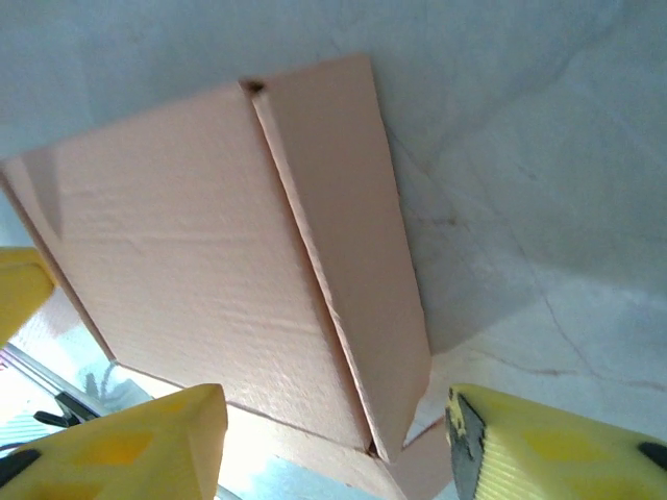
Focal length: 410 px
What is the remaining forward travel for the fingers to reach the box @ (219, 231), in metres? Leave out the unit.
0.023
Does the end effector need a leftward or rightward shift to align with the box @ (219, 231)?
left
